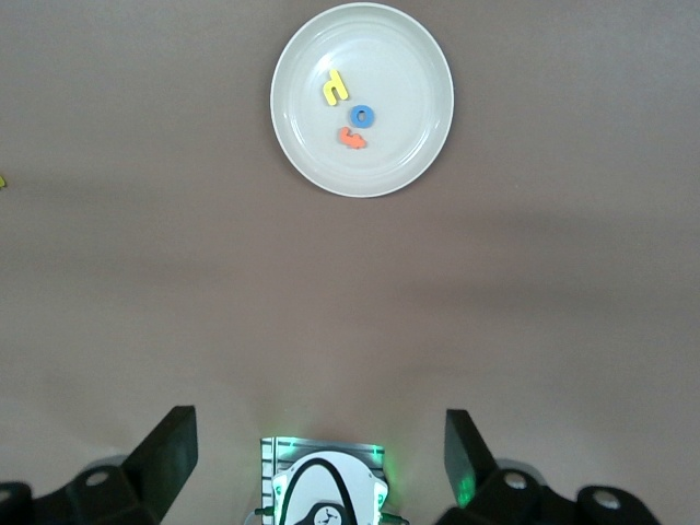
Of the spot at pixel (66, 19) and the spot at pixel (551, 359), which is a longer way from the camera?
the spot at pixel (551, 359)
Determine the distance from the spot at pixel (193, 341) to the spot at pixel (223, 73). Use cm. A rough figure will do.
36 centimeters
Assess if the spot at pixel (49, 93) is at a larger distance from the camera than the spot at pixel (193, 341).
no
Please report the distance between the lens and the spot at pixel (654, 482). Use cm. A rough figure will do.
68 centimeters
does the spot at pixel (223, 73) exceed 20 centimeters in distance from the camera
yes
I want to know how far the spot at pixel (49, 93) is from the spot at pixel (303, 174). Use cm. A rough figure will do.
31 centimeters
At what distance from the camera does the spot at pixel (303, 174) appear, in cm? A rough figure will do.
49 centimeters
